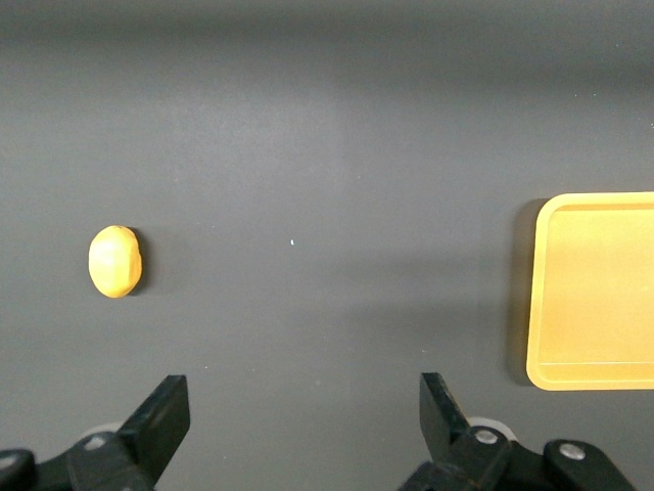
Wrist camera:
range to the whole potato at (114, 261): 487 mm
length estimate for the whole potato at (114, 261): 93 mm
